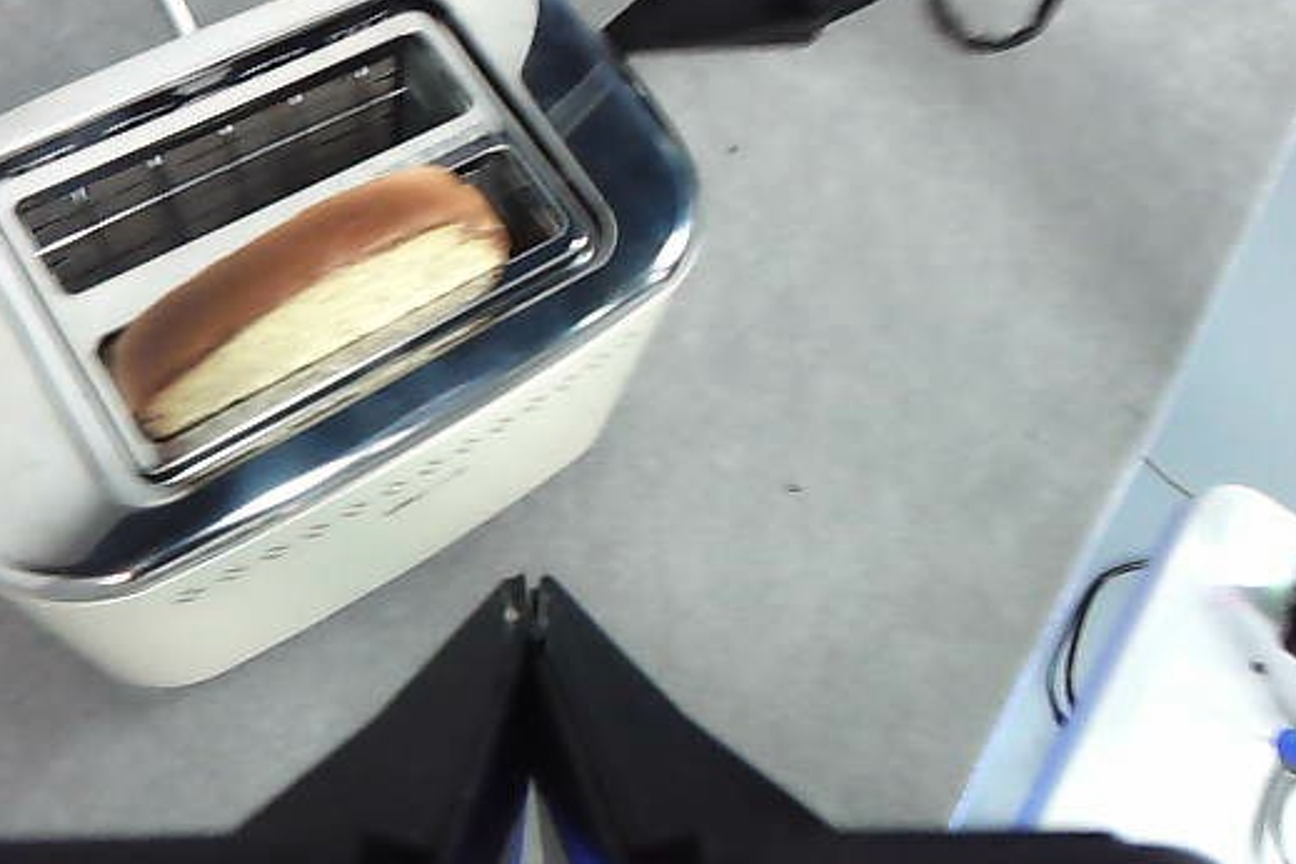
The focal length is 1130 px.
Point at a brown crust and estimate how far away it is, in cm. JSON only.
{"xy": [368, 220], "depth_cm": 30.0}
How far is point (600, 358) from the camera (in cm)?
37.6
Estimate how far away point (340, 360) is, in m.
0.322
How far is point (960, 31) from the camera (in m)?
0.644
